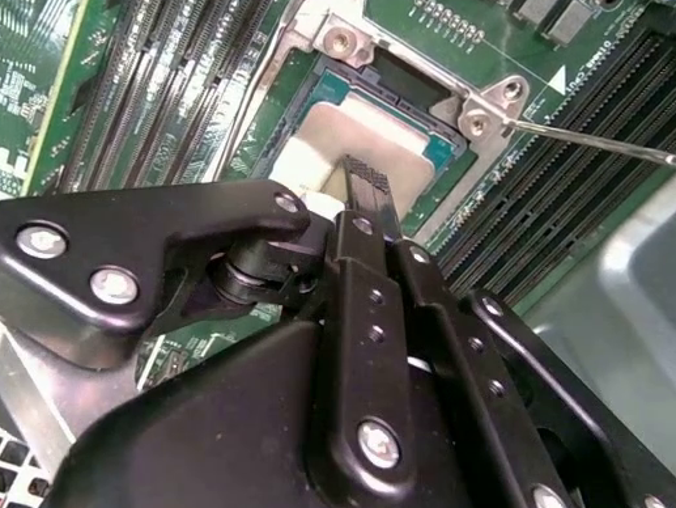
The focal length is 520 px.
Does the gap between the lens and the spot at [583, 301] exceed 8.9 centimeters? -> yep
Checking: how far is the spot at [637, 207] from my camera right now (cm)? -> 17.7 centimeters
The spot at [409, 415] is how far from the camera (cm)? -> 7.3 centimeters
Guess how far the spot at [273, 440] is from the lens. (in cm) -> 6.5 centimeters
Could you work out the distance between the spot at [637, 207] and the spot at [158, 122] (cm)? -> 15.7 centimeters
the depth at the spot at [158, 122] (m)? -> 0.147 meters
